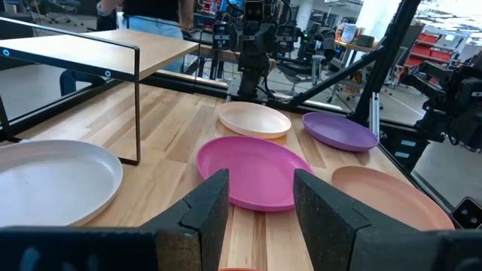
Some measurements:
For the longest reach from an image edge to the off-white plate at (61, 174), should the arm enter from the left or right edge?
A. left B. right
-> B
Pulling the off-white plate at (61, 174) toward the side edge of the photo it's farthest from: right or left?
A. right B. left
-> A
